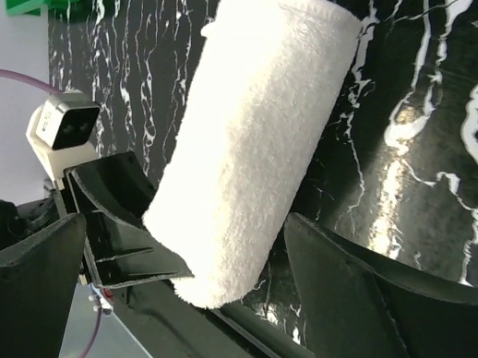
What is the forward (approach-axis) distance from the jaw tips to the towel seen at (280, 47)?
3.6 in.
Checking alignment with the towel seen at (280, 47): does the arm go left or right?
Right.
